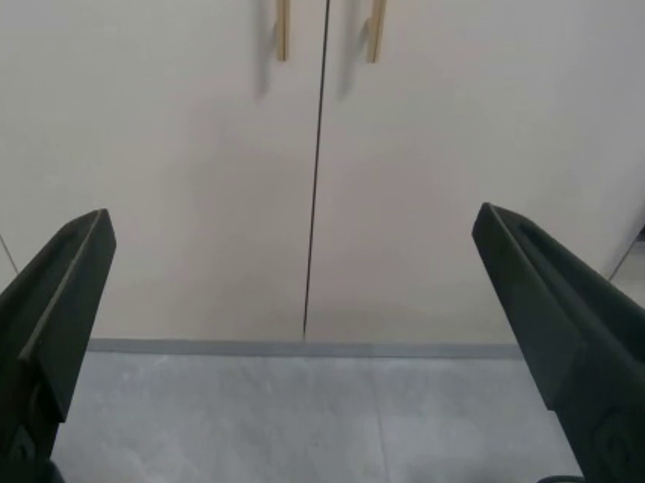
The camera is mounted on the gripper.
farther from camera (the cabinet doors at x=156, y=119 vs the spot at pixel x=464, y=343) ... The spot at pixel x=464, y=343.
the spot at pixel x=482, y=438 distance from viewpoint ... 81.2 centimetres.
camera proximity the spot at pixel x=562, y=29 vs the spot at pixel x=284, y=266 ... The spot at pixel x=562, y=29.
the spot at pixel x=455, y=409 camera depth ... 84.4 centimetres.
the spot at pixel x=216, y=150 vs the spot at pixel x=141, y=47 closest ... The spot at pixel x=141, y=47.
